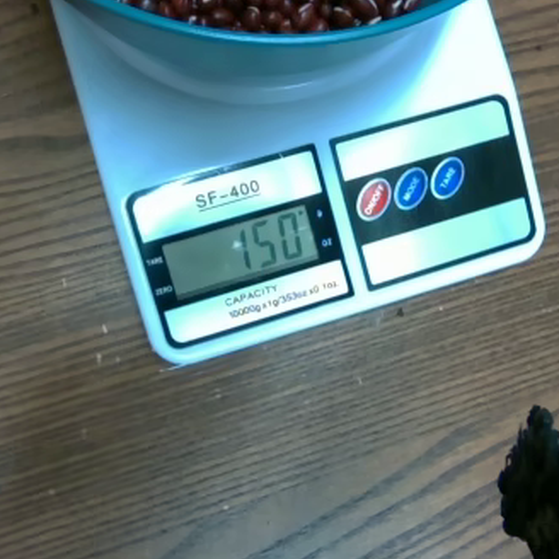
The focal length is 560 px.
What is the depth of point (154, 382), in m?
0.207
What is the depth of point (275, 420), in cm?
21.0
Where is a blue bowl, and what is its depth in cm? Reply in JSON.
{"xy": [334, 45], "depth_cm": 11.7}
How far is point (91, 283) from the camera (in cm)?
20.6
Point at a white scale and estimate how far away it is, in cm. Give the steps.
Location: (322, 196)
Edges: (104, 184), (509, 71)
Size in pixels = √((509 - 104)² + (184 - 71)²) = 420 px
Actual size ≈ 15.2 cm
Distance = focal length × actual size / size in pixels = 560 × 15.2 / 420 = 20.3 cm
